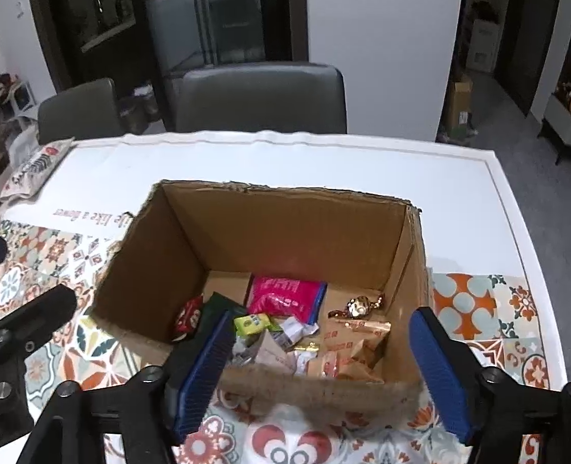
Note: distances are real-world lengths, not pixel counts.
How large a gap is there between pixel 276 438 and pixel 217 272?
0.203m

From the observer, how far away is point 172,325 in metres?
0.313

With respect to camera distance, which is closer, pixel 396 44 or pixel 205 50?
pixel 396 44

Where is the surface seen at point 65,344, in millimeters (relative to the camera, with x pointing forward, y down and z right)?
(337, 154, -308)

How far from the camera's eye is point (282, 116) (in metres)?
0.607

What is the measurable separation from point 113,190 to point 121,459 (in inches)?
17.93

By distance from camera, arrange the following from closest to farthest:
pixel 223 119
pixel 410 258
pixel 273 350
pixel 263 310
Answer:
pixel 410 258 → pixel 273 350 → pixel 263 310 → pixel 223 119

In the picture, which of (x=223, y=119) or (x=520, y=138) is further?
(x=520, y=138)

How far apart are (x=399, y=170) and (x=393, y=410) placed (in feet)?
1.220

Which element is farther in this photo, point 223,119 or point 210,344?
point 223,119

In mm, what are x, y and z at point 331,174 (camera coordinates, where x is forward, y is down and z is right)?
(499, -93, 73)

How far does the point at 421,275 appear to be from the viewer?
0.193 meters

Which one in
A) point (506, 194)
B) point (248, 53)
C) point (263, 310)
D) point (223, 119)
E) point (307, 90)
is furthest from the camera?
point (248, 53)

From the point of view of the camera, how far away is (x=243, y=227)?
0.993 ft

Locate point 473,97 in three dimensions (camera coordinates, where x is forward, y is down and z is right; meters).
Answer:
(2.163, -1.160, 1.573)

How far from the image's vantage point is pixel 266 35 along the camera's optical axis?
1179mm

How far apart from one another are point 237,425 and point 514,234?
44.4cm

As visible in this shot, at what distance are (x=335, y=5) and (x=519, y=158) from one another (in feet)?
4.972

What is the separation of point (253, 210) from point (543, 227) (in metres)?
1.623

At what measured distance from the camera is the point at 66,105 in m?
0.726

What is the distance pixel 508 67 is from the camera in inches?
86.93

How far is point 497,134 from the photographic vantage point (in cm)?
176.9

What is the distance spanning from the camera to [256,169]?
52.6cm
